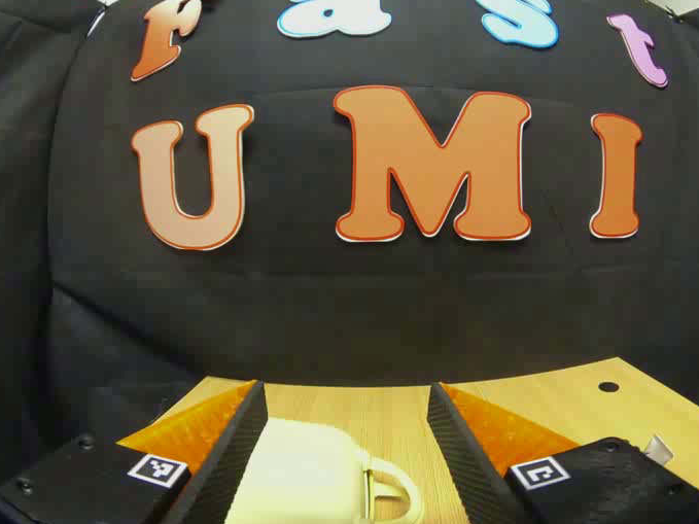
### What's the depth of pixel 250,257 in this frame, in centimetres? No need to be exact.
Estimated at 61 cm.

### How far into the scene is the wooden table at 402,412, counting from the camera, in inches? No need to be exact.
The camera is 24 in from the wooden table at 402,412.

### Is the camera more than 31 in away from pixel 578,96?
no

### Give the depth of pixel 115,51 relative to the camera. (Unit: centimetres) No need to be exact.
About 49 cm.

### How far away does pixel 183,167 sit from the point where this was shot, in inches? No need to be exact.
The depth is 22 in.

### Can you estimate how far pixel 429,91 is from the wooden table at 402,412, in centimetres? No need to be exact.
approx 71 cm

